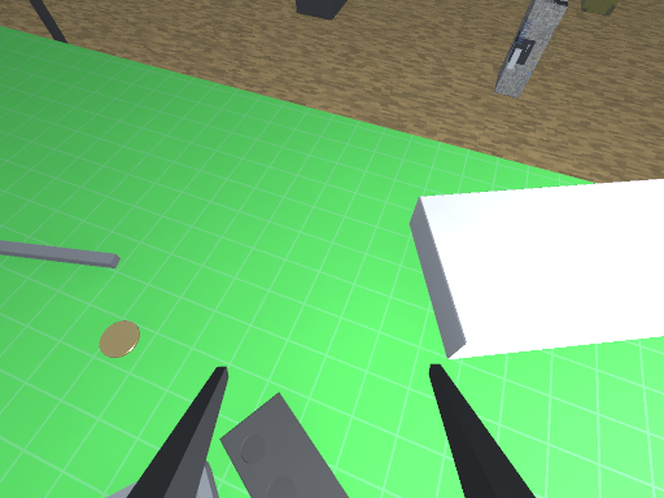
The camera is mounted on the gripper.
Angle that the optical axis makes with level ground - 58 deg
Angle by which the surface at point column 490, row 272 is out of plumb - 90 deg
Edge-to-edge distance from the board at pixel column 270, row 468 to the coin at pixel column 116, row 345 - 85 mm
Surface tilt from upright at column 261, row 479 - 89 deg
